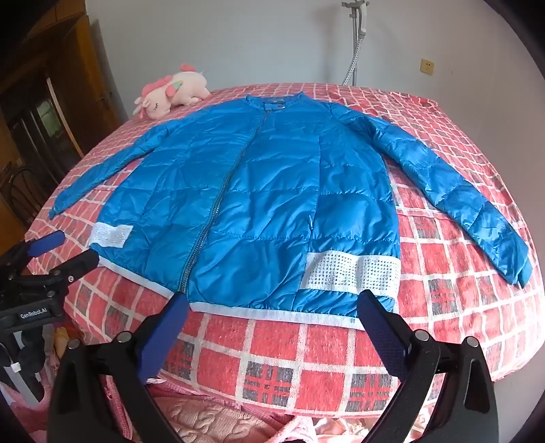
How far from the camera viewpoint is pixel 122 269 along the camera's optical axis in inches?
8.29

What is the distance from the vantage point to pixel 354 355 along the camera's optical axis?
6.12 inches

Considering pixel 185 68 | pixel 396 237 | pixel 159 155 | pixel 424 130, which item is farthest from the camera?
pixel 185 68

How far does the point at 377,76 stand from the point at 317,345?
4.376 ft

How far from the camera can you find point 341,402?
130 millimetres

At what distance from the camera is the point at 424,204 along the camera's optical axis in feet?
0.83

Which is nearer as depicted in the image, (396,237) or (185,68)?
(396,237)

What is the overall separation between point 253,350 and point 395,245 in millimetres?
172

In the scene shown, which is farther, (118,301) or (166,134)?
(166,134)

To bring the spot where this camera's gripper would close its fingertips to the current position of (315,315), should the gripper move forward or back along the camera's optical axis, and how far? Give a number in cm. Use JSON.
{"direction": "forward", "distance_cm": 4.1}

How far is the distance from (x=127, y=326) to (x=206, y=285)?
11.8cm

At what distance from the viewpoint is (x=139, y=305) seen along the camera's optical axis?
0.641 feet

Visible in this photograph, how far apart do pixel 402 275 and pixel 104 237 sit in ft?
1.30

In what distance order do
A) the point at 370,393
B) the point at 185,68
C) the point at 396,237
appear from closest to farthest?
1. the point at 370,393
2. the point at 396,237
3. the point at 185,68

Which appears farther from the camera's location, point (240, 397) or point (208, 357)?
point (208, 357)

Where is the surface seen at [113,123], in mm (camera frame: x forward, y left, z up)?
(1333, 1492, 1017)

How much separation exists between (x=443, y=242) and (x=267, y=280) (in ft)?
0.78

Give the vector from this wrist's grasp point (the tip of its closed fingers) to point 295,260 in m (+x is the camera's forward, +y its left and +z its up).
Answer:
(0.069, -0.021, 0.009)

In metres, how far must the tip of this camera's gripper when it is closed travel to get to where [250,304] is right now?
0.06

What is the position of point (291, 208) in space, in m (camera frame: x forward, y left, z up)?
(0.234, -0.021, 0.027)

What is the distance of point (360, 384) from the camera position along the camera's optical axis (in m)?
0.14

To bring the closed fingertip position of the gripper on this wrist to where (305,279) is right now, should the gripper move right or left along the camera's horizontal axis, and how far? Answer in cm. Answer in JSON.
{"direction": "right", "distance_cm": 2.9}

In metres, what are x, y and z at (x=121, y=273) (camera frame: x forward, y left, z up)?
(0.210, 0.191, -0.053)

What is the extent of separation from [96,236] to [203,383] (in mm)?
254

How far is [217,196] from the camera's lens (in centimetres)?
26.4

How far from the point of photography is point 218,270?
0.657 feet

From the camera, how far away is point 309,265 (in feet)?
0.63
